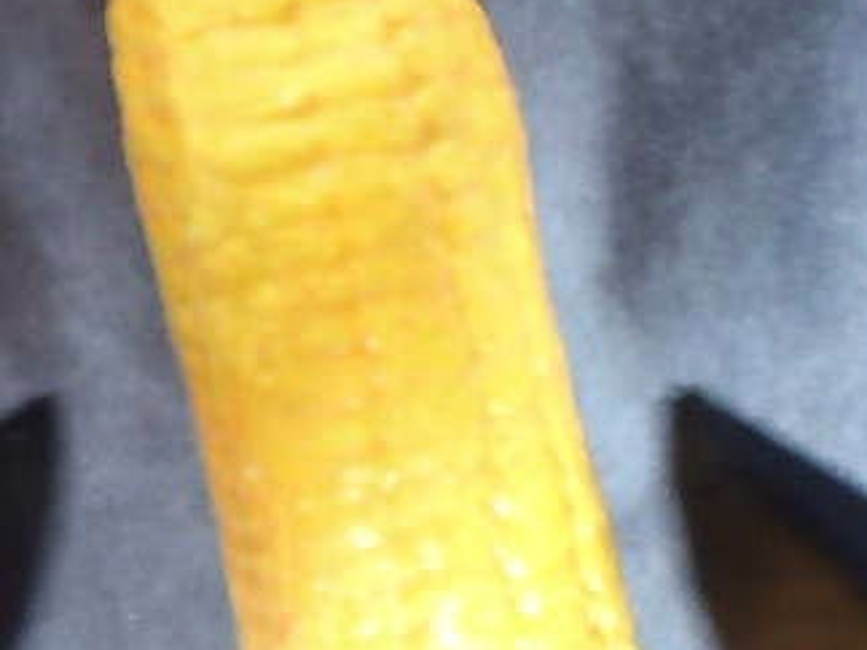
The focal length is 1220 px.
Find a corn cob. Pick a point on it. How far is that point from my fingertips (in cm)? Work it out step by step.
Where the fingertips would meet: pixel (363, 431), depth ~ 13.3 cm
Corn cob: pixel (358, 345), depth ~ 10.8 cm
Ahead = object depth - fingertip depth = 10.8 - 13.3 = -2.5 cm
Right of the fingertips ~ 0.0 cm
Down from the fingertips ~ -1.3 cm
Distance = sqrt(ahead**2 + right**2 + down**2) = sqrt((-2.5)**2 + 0.0**2 + (-1.3)**2) = 2.8 cm
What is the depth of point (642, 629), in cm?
15.9
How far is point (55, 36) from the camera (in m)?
0.14
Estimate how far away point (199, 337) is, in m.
0.11
